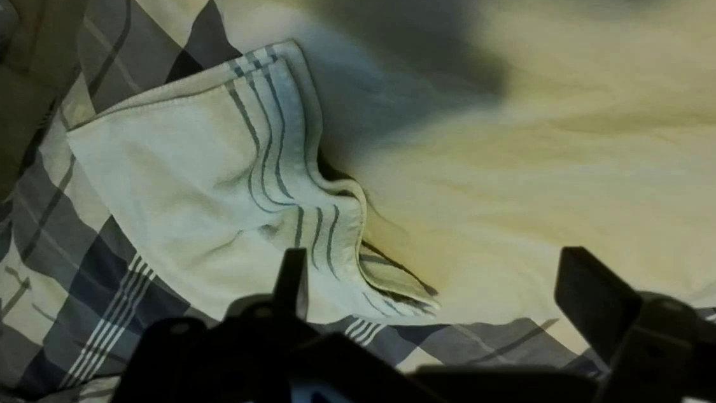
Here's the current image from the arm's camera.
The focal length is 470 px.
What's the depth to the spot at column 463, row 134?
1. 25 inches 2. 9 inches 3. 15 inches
3. 15 inches

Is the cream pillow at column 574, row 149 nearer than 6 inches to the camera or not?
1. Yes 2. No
2. No

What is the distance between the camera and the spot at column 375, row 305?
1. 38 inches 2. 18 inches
2. 18 inches

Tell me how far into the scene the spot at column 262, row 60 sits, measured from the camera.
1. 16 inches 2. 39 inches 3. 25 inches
1. 16 inches

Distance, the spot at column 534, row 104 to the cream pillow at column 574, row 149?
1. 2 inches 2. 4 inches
1. 2 inches

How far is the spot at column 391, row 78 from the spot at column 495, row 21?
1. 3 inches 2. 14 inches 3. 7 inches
1. 3 inches

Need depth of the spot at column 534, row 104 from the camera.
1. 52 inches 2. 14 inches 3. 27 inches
2. 14 inches

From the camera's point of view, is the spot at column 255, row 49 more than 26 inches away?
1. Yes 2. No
2. No

